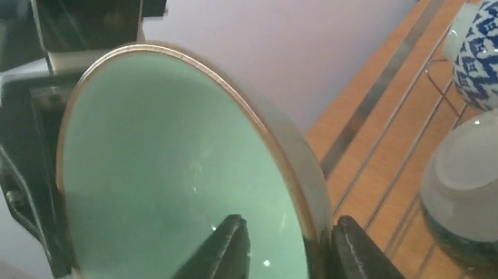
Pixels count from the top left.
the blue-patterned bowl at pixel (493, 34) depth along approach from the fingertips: 17.4 cm
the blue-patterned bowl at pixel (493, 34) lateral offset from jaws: 14.1 cm right
